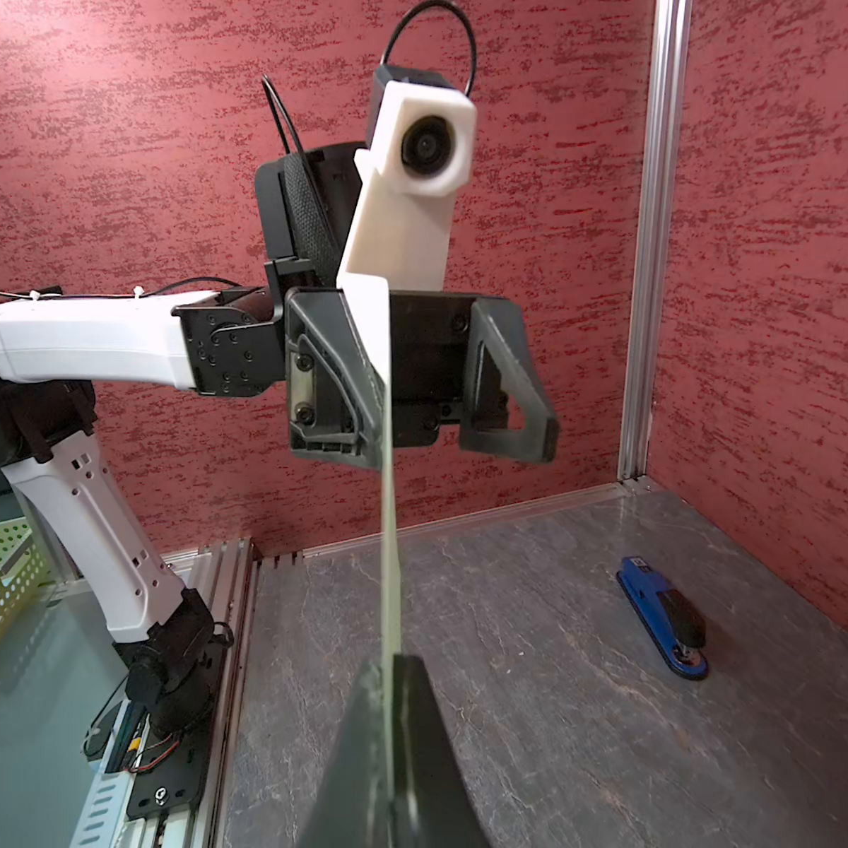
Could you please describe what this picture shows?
A black and white robot arm with a camera and an open gripper reaches over a grey marbled surface beside red textured walls, with a blue and black stapler to the right and a thin pale item held upright in the foreground gripper.

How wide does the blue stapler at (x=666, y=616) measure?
About 0.061 meters

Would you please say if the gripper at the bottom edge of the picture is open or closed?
The gripper at the bottom edge is closed, with its fingers together around a thin, pale sheet.

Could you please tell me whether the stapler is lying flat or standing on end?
The stapler is lying flat on its base.

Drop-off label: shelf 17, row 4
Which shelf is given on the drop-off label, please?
The drop-off label gives shelf 17.

